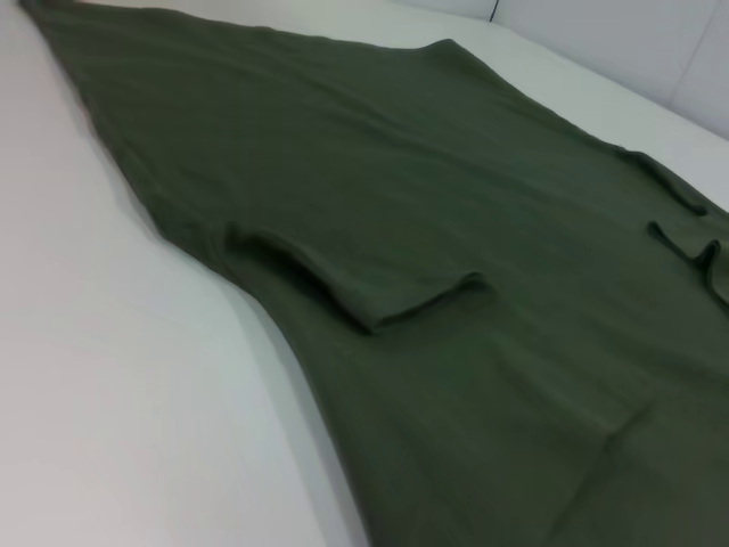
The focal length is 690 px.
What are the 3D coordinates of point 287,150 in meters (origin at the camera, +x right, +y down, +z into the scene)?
(-0.047, -0.086, 0.470)

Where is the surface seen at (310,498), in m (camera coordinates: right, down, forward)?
(-0.015, 0.070, 0.223)

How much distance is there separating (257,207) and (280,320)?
0.104 metres

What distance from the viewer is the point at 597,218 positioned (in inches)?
20.49

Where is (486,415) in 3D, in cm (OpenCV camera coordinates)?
(5.2, 5.5, 27.9)

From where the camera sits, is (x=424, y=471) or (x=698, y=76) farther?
(x=698, y=76)

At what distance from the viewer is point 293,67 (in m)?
0.639

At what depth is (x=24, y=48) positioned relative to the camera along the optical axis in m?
0.503

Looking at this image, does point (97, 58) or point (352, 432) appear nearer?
point (352, 432)

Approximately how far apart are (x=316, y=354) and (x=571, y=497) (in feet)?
0.362

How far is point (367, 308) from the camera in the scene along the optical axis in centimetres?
30.7

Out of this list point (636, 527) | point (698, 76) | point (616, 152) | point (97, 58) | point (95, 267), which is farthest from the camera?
point (698, 76)

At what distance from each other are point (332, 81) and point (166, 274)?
0.380 m

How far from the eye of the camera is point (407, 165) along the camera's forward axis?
0.507 metres

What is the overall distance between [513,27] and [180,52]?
2.630ft

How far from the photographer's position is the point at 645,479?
27.7 centimetres

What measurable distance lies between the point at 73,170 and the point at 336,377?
0.194m

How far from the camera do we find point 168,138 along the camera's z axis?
1.417ft

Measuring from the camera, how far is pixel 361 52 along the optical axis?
765 millimetres

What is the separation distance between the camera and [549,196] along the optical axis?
53.5cm

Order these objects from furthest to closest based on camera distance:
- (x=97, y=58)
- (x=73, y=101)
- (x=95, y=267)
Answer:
1. (x=97, y=58)
2. (x=73, y=101)
3. (x=95, y=267)

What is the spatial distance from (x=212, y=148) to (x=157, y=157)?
42 millimetres

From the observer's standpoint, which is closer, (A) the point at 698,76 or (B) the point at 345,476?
(B) the point at 345,476
